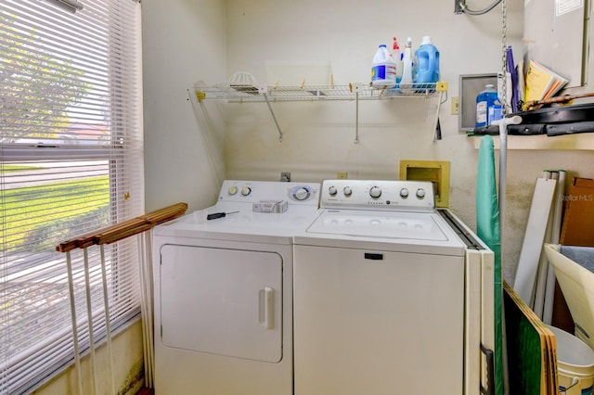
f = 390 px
Query: What's the camera's distance to the white detergent bottle near x=406, y=69?
Result: around 1.92 metres
Query: Roughly how far is the blue detergent bottle near x=427, y=63 from the spot at pixel x=255, y=3 in the actual scene?
Result: around 1.12 metres
Query: Tell me the distance from the camera to the white wire shelving bracket near x=314, y=95.
Result: around 2.18 metres
